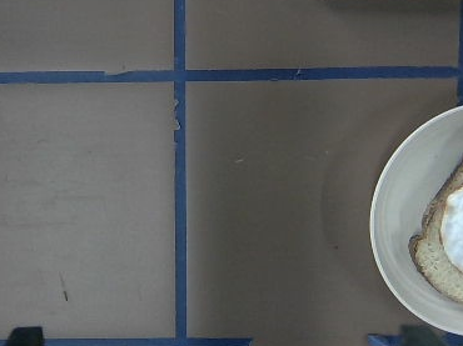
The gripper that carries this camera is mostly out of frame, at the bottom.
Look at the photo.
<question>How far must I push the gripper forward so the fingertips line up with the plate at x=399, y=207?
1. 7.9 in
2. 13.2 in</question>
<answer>2</answer>
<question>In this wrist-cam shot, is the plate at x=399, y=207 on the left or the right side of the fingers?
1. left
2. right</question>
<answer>2</answer>
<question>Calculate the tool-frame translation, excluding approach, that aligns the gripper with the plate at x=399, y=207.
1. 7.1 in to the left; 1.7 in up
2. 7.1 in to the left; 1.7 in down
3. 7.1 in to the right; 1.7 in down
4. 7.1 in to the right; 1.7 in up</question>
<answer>3</answer>
